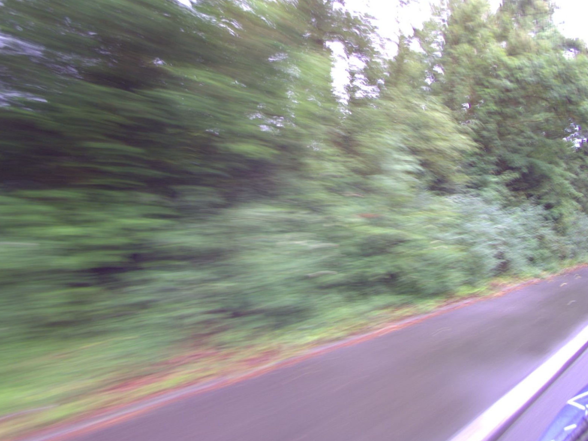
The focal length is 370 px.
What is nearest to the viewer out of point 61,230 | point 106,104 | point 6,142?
point 61,230

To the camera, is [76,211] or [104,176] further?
[76,211]

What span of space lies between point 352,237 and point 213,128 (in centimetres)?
269

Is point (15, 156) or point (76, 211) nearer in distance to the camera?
point (76, 211)

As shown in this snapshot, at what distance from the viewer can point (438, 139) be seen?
6928 mm

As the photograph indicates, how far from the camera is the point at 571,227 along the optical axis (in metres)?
13.4

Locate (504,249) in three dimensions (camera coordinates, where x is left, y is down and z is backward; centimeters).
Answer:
(-493, 64, -892)

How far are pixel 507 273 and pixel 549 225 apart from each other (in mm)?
4241

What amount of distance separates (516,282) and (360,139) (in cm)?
494

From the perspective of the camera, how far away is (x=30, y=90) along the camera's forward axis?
11.0ft

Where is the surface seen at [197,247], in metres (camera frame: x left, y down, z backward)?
(1.32, 0.36, -5.04)

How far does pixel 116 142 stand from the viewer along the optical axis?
362cm

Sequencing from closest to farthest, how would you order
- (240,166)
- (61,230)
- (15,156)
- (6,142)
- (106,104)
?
(61,230)
(106,104)
(6,142)
(15,156)
(240,166)

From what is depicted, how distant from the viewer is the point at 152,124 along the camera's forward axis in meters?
3.64

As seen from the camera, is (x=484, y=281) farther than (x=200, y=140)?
Yes

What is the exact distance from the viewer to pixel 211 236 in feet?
13.4

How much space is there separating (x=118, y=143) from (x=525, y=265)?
11.0 metres

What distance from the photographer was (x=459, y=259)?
8.44 m

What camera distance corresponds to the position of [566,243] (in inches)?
463

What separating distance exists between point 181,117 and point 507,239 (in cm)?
850

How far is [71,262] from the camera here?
10.9ft

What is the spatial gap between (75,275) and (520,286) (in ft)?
28.1

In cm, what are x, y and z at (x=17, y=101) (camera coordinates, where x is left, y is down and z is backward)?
(243, -101, -318)
